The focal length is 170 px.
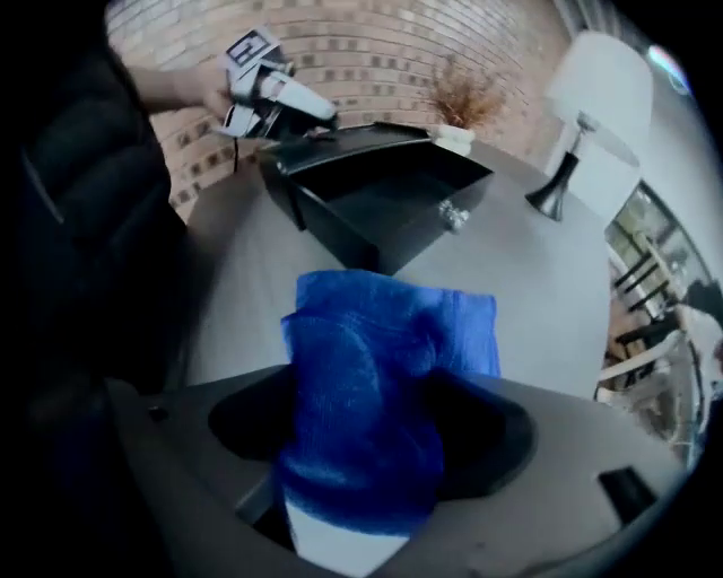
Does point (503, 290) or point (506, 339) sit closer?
point (506, 339)

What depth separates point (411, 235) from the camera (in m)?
0.133

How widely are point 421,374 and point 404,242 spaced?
9.6 centimetres

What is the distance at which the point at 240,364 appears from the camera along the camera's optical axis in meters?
0.121

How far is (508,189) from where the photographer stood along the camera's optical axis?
275 mm

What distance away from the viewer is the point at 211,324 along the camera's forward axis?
0.142 meters

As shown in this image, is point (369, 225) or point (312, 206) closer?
point (312, 206)

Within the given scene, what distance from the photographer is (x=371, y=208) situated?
0.674 feet

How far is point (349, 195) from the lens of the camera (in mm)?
219

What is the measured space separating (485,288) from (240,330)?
0.240m

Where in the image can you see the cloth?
(384,374)

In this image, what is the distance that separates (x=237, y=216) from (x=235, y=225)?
2.8 centimetres

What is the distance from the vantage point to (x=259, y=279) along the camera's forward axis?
0.548ft

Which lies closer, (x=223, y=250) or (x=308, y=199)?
(x=308, y=199)

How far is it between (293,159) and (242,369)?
0.217 metres

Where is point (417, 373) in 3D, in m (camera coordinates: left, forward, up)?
(-0.029, 0.083, -0.047)

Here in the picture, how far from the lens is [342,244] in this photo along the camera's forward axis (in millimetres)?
141

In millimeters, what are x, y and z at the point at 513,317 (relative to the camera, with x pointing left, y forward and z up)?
(-144, 129, -30)
